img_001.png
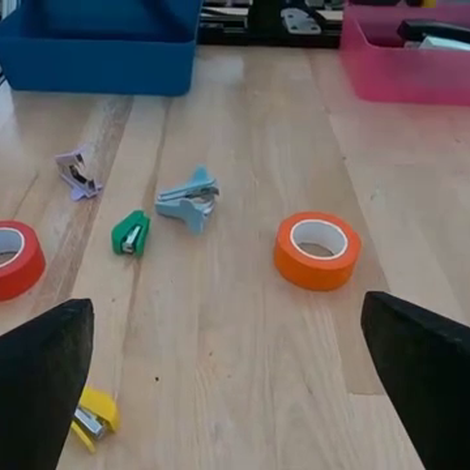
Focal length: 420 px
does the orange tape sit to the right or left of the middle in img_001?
Right
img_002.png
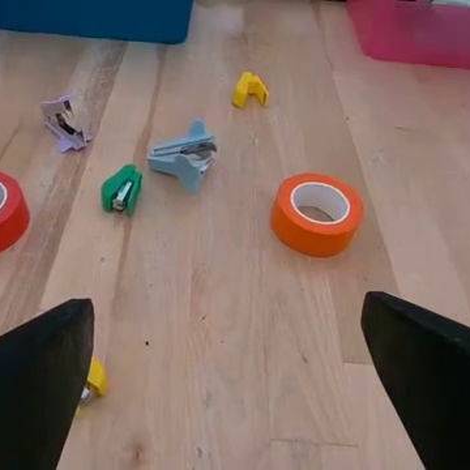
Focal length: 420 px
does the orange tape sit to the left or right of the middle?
Right
